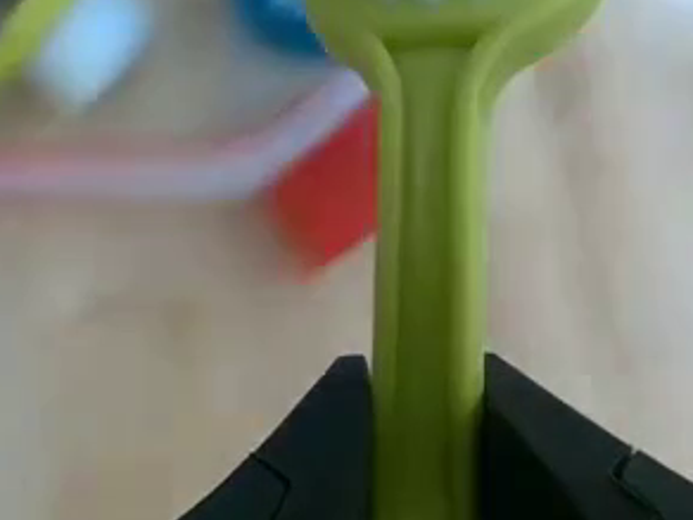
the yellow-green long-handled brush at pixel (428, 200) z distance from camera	9 cm
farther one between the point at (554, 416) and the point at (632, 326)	The point at (632, 326)
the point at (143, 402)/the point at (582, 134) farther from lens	The point at (582, 134)
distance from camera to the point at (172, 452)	23 cm
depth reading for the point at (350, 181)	24 cm
